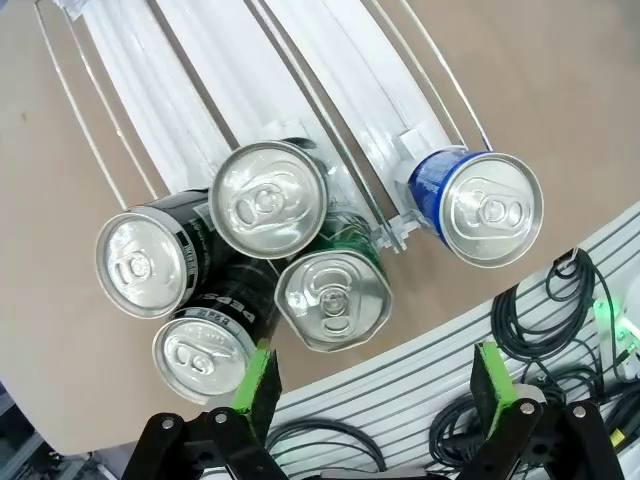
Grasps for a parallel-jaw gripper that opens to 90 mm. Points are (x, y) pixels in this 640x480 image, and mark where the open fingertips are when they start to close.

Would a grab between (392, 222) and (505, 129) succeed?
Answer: Yes

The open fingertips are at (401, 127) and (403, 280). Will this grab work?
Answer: No

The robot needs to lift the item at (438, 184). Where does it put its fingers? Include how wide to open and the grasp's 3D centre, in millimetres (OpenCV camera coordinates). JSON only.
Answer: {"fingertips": [[444, 266], [495, 135]], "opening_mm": 73, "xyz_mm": [78, -22, 173]}

